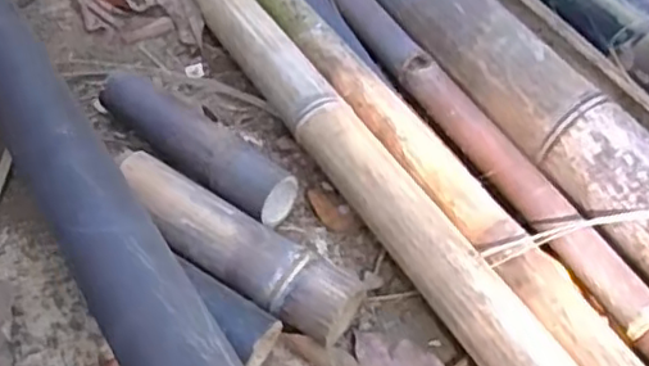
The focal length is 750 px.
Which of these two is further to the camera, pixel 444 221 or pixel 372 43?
pixel 372 43

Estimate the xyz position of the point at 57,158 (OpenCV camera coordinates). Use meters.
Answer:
(-0.218, -0.019, 0.589)

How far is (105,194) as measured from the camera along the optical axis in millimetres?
564

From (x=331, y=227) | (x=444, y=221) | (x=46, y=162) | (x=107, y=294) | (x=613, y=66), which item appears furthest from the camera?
(x=613, y=66)

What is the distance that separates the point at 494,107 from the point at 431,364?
0.275 metres

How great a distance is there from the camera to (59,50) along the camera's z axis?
0.859 metres

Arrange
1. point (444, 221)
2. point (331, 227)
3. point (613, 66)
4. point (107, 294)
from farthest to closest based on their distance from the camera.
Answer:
point (613, 66) → point (331, 227) → point (444, 221) → point (107, 294)

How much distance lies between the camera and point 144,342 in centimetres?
50.4

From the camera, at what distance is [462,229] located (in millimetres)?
698

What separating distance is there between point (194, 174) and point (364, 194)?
176mm

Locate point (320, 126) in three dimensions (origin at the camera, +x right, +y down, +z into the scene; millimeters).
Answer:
(-6, -55, 734)

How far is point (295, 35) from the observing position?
82.5 cm

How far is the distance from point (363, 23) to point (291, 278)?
1.253 ft

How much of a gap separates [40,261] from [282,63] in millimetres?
319

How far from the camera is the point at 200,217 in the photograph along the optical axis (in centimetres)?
66.9

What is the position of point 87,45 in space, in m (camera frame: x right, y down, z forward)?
(-0.281, -0.163, 0.858)

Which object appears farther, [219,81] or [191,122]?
[219,81]

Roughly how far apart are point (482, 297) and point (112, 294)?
29.7 centimetres

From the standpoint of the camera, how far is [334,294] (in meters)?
0.640

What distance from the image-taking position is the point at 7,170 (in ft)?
2.394

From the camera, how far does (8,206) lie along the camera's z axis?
711 mm

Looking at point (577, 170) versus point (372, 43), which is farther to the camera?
point (372, 43)

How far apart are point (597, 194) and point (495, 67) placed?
0.159 m
